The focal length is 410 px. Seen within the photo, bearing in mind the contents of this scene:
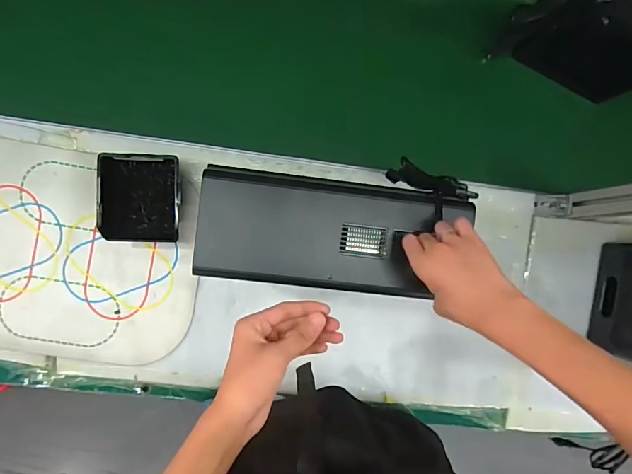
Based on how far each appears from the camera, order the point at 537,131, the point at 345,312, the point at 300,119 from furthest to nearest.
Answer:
the point at 300,119, the point at 537,131, the point at 345,312

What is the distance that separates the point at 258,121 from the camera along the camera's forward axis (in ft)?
4.23

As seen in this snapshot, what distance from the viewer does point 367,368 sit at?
719 millimetres

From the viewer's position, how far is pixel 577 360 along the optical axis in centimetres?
37.2

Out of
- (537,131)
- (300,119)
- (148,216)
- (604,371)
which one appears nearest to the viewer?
(604,371)

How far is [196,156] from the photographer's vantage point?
0.67 metres

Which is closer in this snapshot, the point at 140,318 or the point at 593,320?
the point at 140,318

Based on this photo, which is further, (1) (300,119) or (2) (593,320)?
(1) (300,119)

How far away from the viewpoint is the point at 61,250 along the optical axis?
65.4 centimetres

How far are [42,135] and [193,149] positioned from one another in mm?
244

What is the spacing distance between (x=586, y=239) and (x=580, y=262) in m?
0.04

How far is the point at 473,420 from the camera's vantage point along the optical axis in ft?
2.48

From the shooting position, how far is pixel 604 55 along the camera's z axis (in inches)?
26.23

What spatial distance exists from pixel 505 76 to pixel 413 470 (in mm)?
676

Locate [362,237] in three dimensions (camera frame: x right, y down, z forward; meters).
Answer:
(0.060, 0.000, 0.533)

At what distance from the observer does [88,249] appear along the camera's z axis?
0.66 metres

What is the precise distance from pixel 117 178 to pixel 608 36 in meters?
0.77

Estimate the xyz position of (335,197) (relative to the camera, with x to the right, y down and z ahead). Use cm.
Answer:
(2.3, -4.9, 50.5)

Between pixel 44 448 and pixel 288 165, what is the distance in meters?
1.41

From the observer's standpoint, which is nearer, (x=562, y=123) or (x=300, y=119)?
(x=562, y=123)

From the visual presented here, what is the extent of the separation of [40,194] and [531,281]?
0.86m

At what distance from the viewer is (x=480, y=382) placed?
0.73 meters

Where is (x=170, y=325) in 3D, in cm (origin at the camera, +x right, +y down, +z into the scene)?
(-24.5, 14.8, 67.7)
